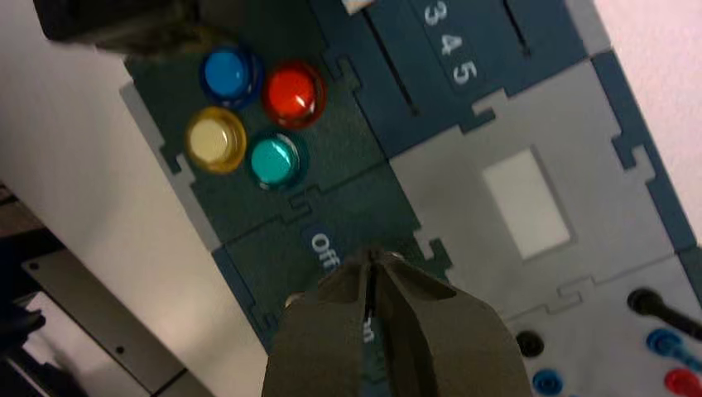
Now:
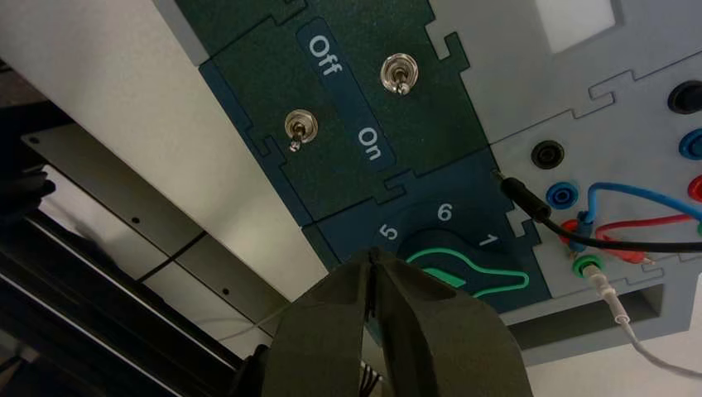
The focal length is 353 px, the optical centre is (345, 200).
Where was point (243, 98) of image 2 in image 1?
[249, 280]
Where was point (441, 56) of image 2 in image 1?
[427, 257]
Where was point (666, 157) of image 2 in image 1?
[637, 353]
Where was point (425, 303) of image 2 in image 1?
on the gripper
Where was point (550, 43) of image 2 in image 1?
[520, 251]
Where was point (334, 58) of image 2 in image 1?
[333, 252]
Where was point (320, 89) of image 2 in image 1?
[320, 277]
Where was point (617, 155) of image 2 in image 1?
[592, 347]
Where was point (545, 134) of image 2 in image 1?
[525, 324]
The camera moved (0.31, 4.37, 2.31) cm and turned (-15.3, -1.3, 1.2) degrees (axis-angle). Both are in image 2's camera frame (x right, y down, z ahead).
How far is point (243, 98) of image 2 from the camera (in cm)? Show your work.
Match in image 1: (249, 280)
Lens distortion: small
With the camera's turn undone = (249, 280) rotated by (15.3, 1.3, -1.2) degrees = (260, 186)
Disparity in y = 186 - 98 = 88 px
Pixels from centre = 186 - 200 = -14 px
Depth = (focal length * move down - pixels from centre * move ahead) / disparity = (353 * 4.37 - (-14) * 2.31) / 88 = (1542.61 - (-32.34)) / 88 = 1574.95 / 88 = 17.9 cm
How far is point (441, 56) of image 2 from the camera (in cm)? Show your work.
Match in image 1: (427, 257)
Lens distortion: small
With the camera's turn undone = (427, 257) rotated by (15.3, 1.3, -1.2) degrees = (435, 160)
Disparity in y = 160 - 56 = 104 px
Pixels from centre = 160 - 200 = -40 px
Depth = (focal length * move down - pixels from centre * move ahead) / disparity = (353 * 4.37 - (-40) * 2.31) / 104 = (1542.61 - (-92.4)) / 104 = 1635.01 / 104 = 15.7 cm
